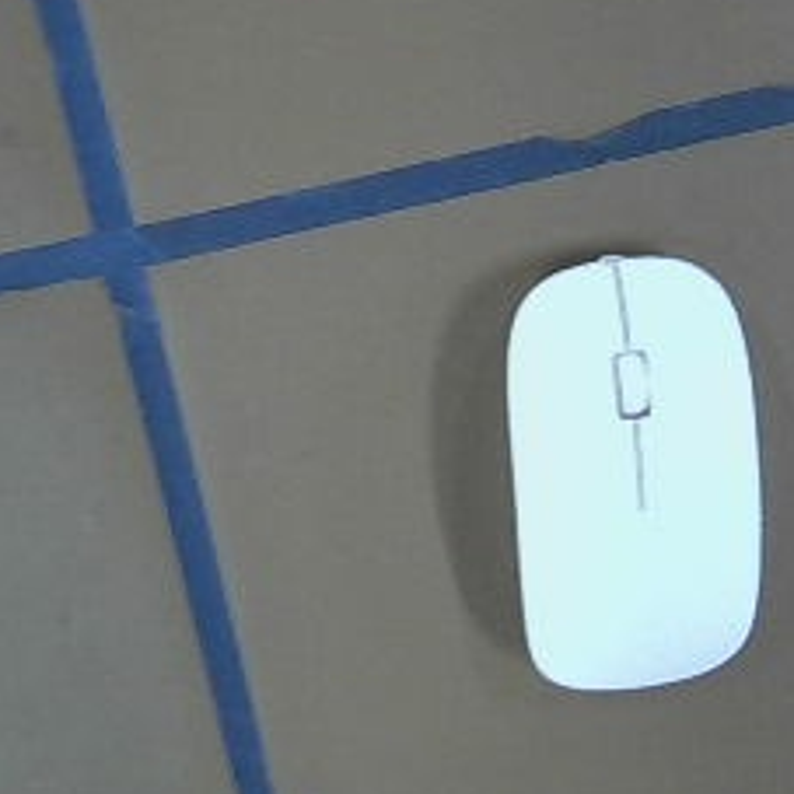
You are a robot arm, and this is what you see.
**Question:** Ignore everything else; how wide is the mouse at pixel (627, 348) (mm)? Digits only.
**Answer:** 59

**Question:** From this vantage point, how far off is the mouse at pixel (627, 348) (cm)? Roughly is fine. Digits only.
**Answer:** 38

